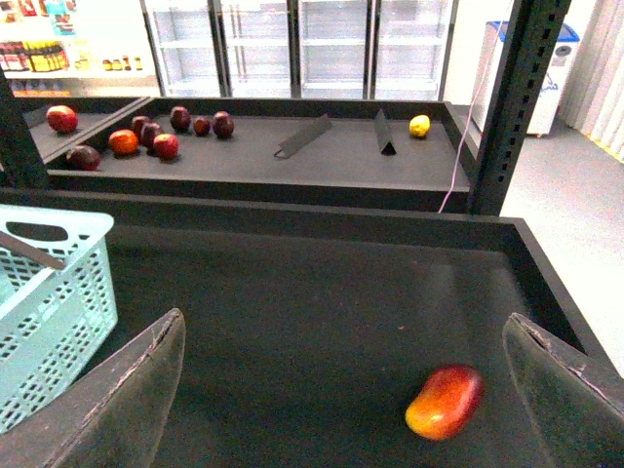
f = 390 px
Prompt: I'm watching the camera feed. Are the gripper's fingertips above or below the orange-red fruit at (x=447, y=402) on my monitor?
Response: Above.

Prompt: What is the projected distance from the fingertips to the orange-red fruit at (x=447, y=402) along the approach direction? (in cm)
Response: 22.1 cm.

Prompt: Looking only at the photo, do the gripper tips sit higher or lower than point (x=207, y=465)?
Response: Higher.

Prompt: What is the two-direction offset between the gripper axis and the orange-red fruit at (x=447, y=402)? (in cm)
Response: Right by 14.9 cm and down by 32.3 cm.

